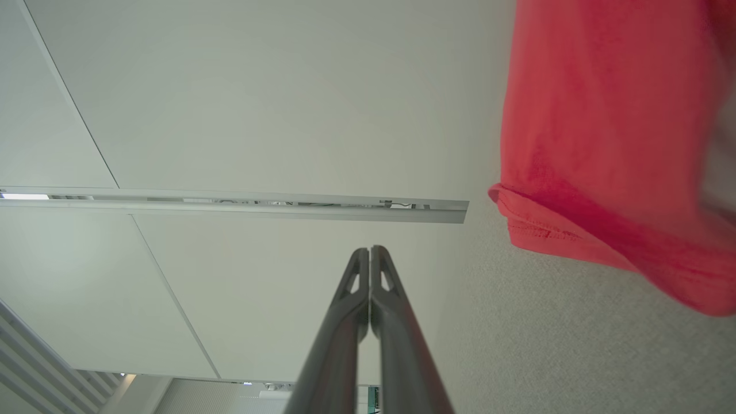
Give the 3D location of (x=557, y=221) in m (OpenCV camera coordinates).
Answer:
(0.111, -0.005, 0.165)

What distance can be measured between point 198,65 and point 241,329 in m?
0.93

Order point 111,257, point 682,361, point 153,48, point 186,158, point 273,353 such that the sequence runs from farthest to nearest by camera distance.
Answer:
point 273,353 > point 111,257 > point 186,158 > point 153,48 > point 682,361

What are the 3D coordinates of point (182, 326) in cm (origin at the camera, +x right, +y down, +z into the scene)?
(-73.4, 38.3, 111.1)

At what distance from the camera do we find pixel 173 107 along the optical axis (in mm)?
657

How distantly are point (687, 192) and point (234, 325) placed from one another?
125.9 centimetres

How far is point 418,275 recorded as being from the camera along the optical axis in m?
0.95

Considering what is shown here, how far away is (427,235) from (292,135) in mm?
465

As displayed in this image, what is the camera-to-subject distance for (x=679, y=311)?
0.432 ft

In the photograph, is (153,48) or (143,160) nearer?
(153,48)

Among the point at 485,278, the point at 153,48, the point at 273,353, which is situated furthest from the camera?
the point at 273,353

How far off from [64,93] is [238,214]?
1.572 ft

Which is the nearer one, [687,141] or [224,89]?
[687,141]

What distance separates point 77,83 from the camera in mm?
622

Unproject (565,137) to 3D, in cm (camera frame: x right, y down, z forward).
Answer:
(10.2, -4.8, 14.5)

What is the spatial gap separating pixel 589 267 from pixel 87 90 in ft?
3.22

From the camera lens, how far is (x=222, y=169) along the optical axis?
2.457 feet

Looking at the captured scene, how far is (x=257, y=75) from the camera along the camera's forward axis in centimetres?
61.7

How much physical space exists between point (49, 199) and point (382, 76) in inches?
39.90

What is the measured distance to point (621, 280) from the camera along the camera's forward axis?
0.17m

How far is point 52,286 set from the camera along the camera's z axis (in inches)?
38.03

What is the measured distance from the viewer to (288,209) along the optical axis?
812 millimetres

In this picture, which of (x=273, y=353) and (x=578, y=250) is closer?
(x=578, y=250)
